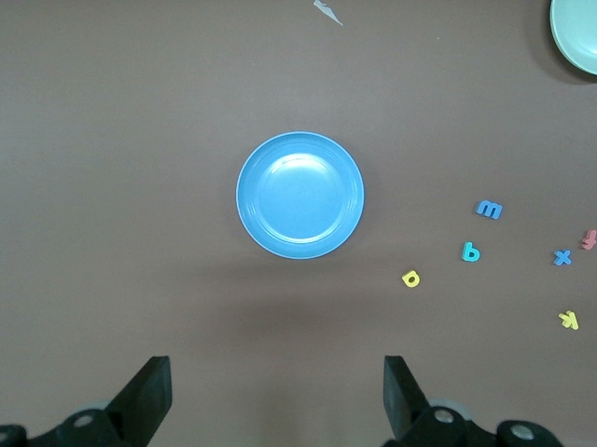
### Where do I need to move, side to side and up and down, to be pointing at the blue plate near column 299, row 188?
right 0.7cm, up 8.8cm

